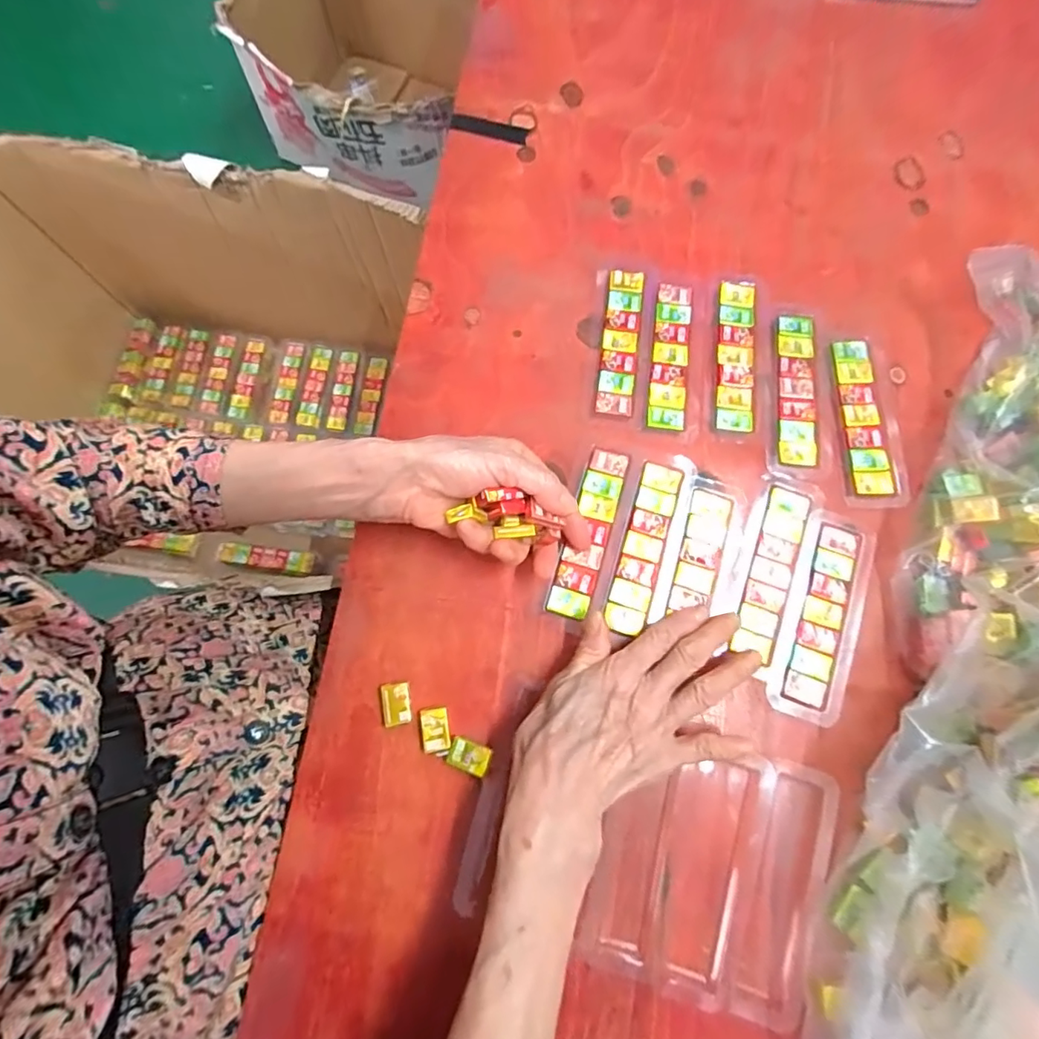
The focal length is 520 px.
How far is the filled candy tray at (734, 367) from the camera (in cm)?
38.9
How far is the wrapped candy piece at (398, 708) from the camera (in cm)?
32.8
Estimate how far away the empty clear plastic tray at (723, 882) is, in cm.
31.4
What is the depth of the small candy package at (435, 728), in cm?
32.6
